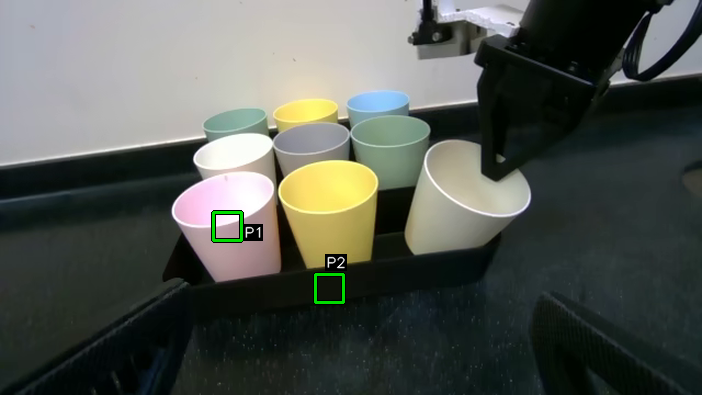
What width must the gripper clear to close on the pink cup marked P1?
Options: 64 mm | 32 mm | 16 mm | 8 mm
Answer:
64 mm
